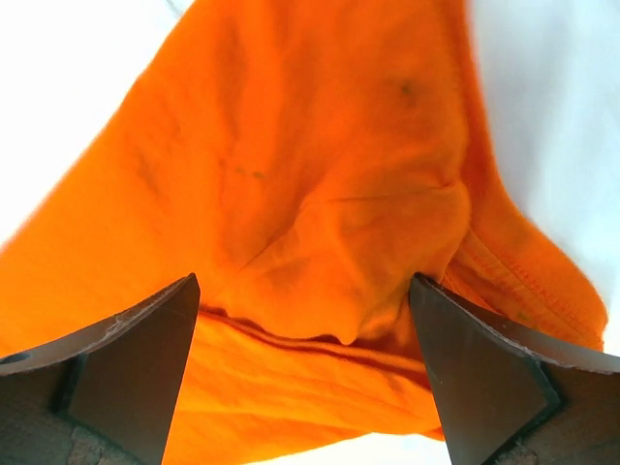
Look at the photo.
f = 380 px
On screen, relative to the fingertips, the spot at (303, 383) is lower.
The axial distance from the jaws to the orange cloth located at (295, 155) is 3.2cm.
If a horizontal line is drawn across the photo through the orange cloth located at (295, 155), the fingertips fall below it.
